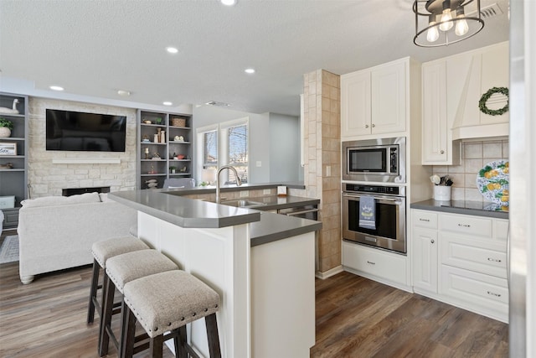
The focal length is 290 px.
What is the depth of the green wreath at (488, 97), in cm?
250.6
